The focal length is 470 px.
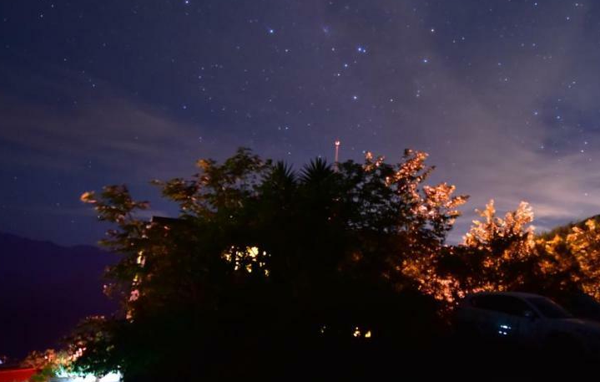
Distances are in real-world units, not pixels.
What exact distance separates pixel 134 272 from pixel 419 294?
15.1 ft

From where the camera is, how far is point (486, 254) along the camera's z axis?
16375 mm

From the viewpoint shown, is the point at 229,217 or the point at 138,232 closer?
the point at 229,217

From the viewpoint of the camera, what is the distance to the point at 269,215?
6.93 m

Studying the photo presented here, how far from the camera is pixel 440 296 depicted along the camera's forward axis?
1565cm

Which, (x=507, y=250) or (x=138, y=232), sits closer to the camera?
(x=138, y=232)

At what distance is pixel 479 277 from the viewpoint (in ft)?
53.4

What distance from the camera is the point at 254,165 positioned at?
30.2 feet

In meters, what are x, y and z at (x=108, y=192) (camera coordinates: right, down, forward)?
(-3.38, 0.01, 9.48)

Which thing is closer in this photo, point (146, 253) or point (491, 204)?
point (146, 253)

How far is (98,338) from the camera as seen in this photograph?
7447mm

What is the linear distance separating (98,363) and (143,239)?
2170 mm

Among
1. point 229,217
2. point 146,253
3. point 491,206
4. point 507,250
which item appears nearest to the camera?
point 229,217

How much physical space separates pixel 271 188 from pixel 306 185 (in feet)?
1.81

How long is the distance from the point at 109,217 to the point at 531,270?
14.0 meters

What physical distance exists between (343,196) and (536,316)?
17.4ft

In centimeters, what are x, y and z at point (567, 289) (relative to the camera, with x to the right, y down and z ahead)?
(1014, 380, 1653)

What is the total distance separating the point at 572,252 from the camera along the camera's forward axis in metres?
19.1

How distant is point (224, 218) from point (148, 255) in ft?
6.61

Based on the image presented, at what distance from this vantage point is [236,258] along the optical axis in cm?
701

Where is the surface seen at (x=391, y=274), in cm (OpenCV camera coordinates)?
(177, 159, 885)

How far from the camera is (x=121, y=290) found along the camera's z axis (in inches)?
352

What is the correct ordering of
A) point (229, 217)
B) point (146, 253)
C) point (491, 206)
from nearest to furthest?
1. point (229, 217)
2. point (146, 253)
3. point (491, 206)
